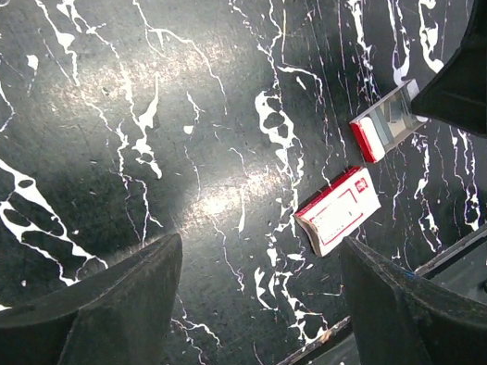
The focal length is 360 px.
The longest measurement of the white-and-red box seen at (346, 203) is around 6.7 centimetres.
